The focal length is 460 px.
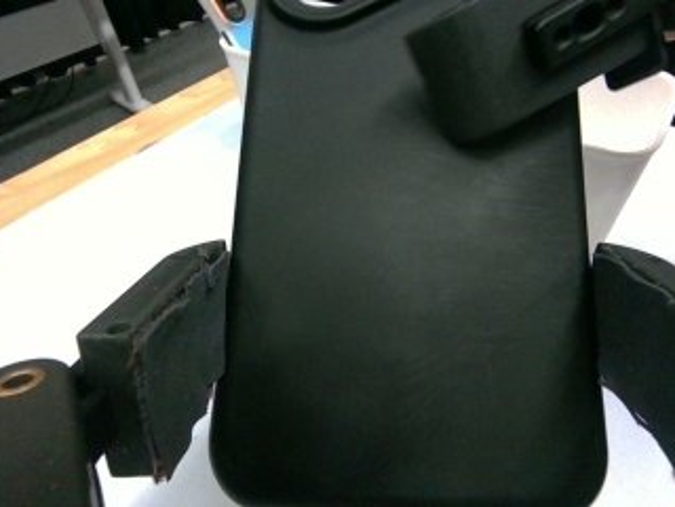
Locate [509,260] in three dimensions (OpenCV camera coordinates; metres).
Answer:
(0.033, 0.001, 0.085)

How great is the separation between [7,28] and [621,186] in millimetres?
1731

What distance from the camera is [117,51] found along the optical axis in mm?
1585

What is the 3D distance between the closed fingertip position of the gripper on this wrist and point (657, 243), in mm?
257

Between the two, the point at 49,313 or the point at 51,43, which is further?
the point at 51,43

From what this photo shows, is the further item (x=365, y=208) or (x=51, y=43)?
(x=51, y=43)

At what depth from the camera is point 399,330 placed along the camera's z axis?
8.3 cm

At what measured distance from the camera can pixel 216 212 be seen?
339 millimetres

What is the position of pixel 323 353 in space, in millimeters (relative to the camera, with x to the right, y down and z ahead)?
(-2, 18, 83)

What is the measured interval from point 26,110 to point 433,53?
2148mm

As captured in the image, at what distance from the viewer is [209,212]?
13.35 inches

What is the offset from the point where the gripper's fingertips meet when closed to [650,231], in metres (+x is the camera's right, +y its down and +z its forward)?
(0.193, -0.022, 0.179)

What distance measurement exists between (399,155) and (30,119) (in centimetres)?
207.4

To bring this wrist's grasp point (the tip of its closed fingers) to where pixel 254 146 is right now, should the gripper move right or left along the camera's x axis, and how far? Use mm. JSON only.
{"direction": "left", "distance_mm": 33}

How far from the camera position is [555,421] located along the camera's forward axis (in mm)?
82

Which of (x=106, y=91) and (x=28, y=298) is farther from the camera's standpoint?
(x=106, y=91)

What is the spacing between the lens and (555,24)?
7.5 cm

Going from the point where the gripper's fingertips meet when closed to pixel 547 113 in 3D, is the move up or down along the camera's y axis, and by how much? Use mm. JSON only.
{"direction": "up", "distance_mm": 37}

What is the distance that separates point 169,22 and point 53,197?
2140 millimetres

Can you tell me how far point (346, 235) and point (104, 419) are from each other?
4.8 cm

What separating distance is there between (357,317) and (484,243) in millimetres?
28

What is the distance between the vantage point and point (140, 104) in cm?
169.2

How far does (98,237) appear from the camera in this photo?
32.9 cm

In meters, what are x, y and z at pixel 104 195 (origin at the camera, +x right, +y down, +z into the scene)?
(-0.178, -0.045, 0.362)

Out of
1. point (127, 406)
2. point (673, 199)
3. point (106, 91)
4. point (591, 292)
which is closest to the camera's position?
point (127, 406)

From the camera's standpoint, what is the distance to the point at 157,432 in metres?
0.07

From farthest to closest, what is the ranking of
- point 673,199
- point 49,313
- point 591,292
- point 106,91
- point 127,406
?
point 106,91 > point 673,199 > point 49,313 > point 591,292 > point 127,406
